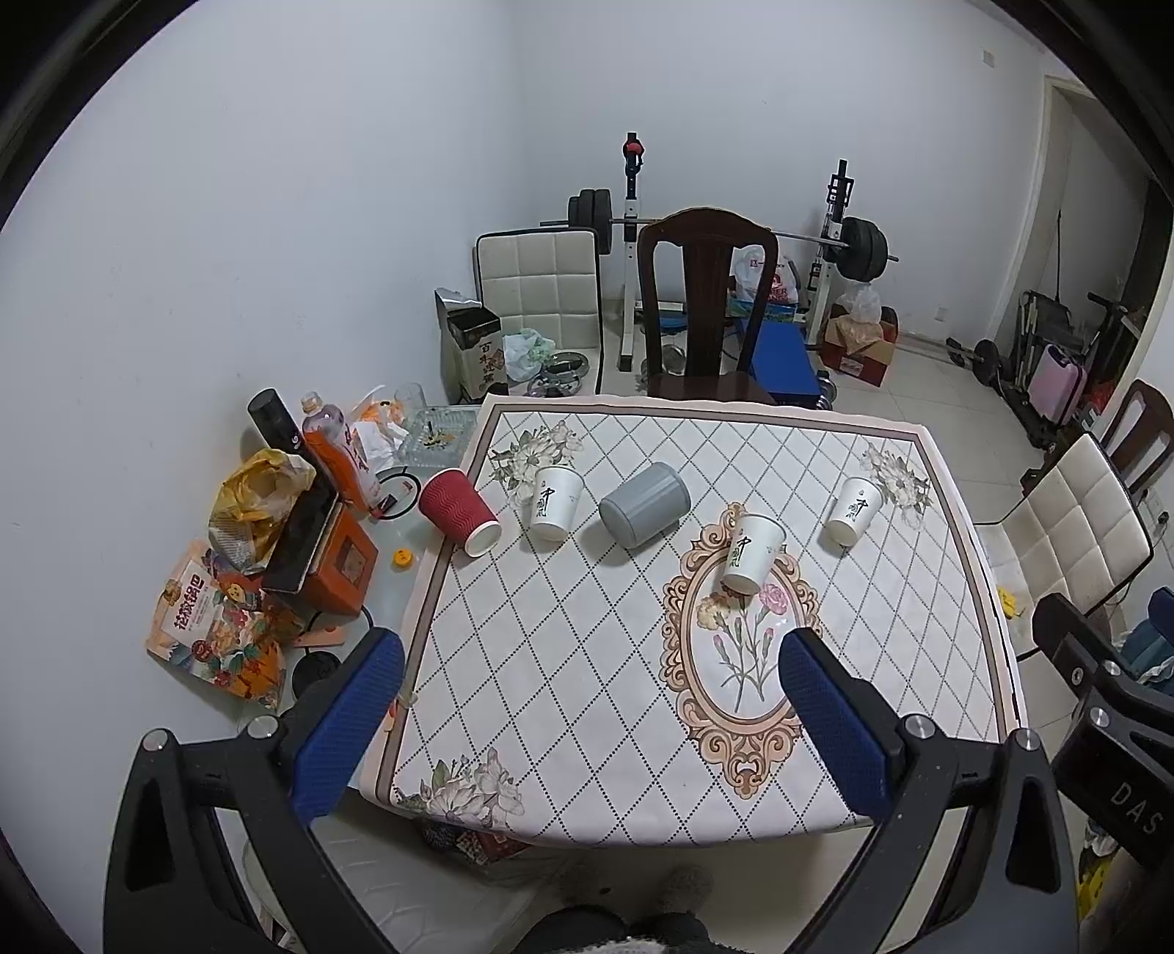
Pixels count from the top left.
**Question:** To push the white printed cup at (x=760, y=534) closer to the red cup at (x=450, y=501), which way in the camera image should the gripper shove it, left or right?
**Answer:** left

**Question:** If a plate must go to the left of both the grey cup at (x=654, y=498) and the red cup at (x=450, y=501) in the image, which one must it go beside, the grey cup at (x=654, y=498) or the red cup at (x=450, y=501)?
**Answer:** the red cup

